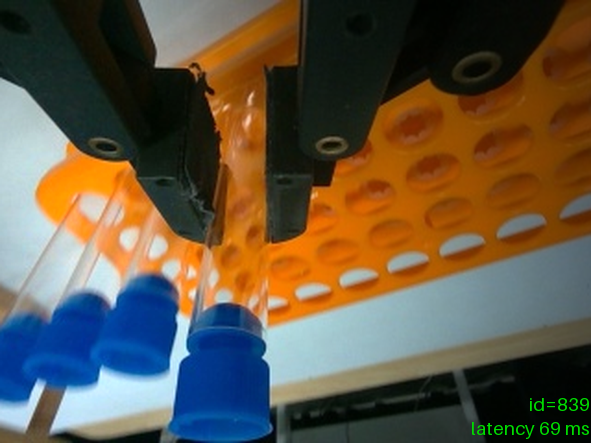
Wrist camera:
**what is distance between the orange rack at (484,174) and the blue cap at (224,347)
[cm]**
approximately 11.5 centimeters

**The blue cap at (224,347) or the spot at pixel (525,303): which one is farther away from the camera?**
the spot at pixel (525,303)

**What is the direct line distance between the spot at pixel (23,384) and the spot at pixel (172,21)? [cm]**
approximately 12.5 centimeters

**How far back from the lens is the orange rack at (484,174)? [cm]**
approximately 13.7 centimeters

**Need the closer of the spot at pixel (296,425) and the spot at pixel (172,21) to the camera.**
the spot at pixel (172,21)

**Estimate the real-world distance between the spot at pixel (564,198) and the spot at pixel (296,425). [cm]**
approximately 221.7 centimeters

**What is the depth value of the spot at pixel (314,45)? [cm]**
approximately 5.0 centimeters

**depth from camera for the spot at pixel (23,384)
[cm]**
approximately 9.5 centimeters

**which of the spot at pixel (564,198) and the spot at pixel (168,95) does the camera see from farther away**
the spot at pixel (564,198)

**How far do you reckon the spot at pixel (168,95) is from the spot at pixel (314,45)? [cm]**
approximately 4.0 centimeters

